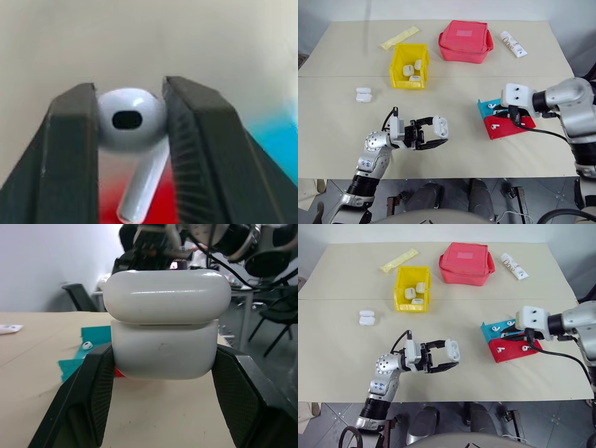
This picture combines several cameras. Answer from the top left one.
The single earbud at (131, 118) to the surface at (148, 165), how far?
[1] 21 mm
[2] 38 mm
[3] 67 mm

[1]

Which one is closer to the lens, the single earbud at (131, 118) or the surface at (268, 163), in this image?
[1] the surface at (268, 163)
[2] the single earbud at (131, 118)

[1]

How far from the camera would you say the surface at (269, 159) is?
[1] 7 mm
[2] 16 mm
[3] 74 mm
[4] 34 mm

[3]

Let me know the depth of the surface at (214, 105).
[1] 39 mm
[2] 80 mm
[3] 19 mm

[2]

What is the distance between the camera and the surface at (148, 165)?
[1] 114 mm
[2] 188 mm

[1]

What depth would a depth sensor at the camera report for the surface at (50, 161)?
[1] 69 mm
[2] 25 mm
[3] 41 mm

[1]

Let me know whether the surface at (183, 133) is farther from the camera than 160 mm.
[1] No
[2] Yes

[1]

